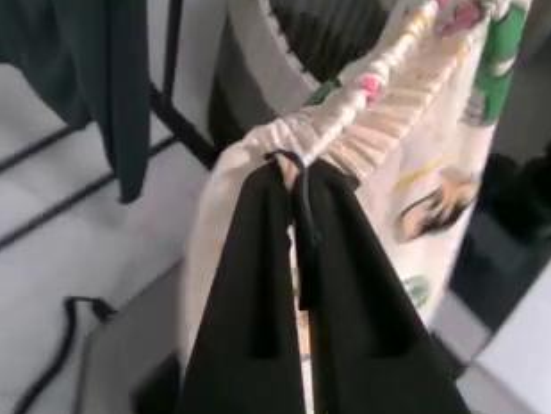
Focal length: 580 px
Q1. Estimate depth: point column 535, row 36.
A1. Depth: 152.5 centimeters.

Q2. Give an estimate of the distance between point column 56, row 184 and point column 223, row 63.
A2. ~40.7 centimeters

Q3. Estimate the distance from the camera to point column 57, row 136.
A3. Close to 116.2 centimeters.

